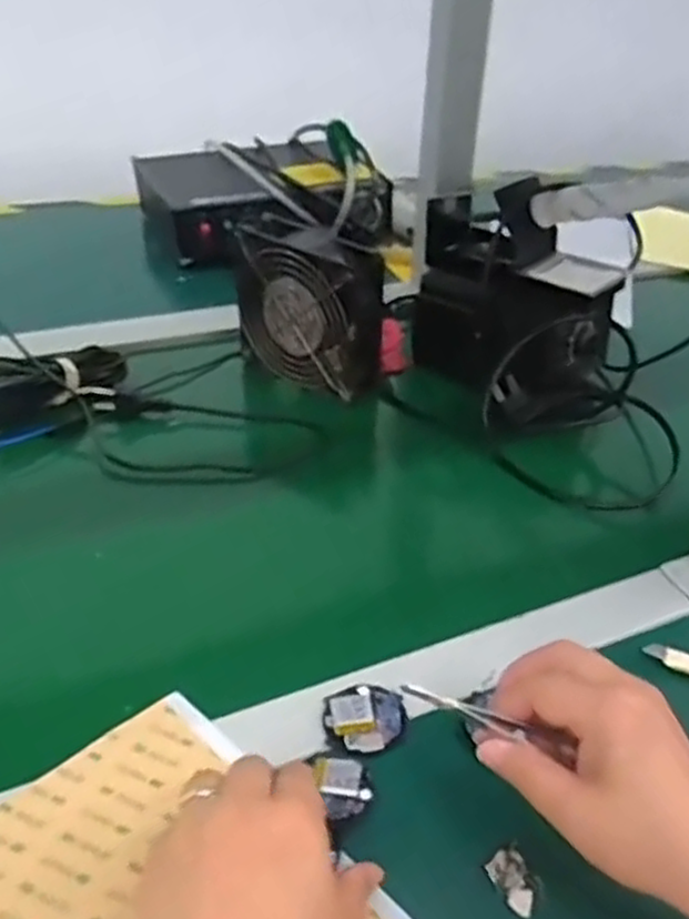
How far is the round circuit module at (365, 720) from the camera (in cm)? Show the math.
Endpoints: (321, 718), (408, 718)
Actual size: about 4.6 cm
Size in pixels = 408 - 321 = 87 px
Focal length: about 820 px
Distance from the camera = focal length * actual size / size in pixels = 820 * 4.6 / 87 = 43.4 cm
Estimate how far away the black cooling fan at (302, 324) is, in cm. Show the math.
Endpoints: (312, 226), (312, 390)
Actual size: about 13.3 cm
Size in pixels = 390 - 226 = 164 px
Distance from the camera = focal length * actual size / size in pixels = 820 * 13.3 / 164 = 66.5 cm
